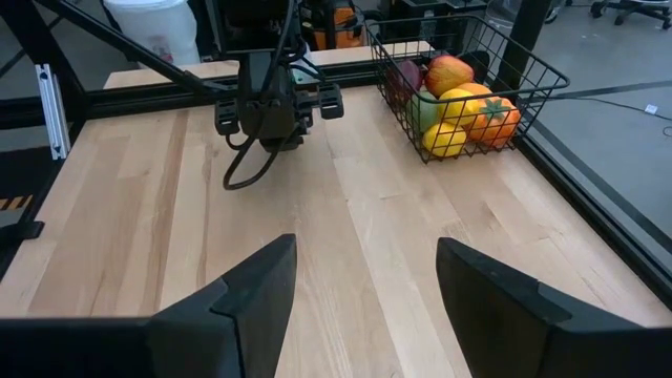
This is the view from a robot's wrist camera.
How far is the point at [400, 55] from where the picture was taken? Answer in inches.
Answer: 31 inches
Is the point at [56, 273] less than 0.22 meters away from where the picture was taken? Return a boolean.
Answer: false
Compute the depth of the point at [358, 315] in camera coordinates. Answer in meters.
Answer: 0.36 meters
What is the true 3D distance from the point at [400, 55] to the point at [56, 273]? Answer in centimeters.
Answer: 74 centimeters
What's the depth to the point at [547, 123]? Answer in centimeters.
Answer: 208 centimeters
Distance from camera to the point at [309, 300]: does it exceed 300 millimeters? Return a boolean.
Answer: true
